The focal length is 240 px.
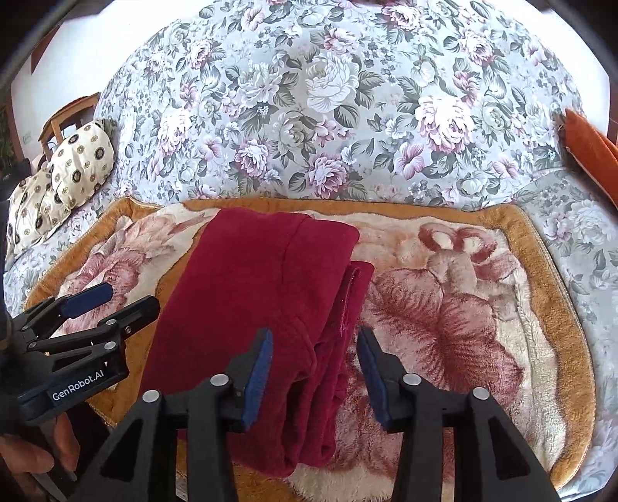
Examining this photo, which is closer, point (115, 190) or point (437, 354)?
point (437, 354)

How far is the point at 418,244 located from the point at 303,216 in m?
0.168

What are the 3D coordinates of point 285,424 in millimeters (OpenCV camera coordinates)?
(-18, 103, 140)

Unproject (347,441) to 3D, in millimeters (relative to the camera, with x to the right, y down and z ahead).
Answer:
(29, 135, 157)

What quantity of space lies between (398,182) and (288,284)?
31.5 centimetres

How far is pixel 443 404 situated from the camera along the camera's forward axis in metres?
0.065

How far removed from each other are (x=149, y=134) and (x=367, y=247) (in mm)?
633

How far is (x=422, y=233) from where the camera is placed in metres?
0.330

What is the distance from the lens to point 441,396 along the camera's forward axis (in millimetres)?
68

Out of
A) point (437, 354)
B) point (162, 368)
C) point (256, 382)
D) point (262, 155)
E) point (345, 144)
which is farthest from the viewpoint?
point (262, 155)

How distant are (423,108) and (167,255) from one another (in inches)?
20.86

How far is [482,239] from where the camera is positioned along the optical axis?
0.299 m

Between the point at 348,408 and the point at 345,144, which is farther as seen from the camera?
the point at 345,144

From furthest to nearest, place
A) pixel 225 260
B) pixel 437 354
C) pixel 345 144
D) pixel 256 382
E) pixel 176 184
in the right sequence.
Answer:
pixel 176 184 > pixel 345 144 > pixel 225 260 > pixel 437 354 > pixel 256 382

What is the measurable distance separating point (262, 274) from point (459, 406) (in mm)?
185

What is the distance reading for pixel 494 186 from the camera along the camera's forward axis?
32.9 centimetres

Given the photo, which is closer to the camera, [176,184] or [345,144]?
[345,144]

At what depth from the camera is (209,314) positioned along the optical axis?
193 mm

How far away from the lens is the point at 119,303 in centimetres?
28.4

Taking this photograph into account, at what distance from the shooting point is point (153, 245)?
38.5cm

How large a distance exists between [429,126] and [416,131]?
0.095 feet

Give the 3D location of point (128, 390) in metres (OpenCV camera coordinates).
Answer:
(-0.219, 0.139, 0.198)

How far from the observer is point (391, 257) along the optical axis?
298 mm
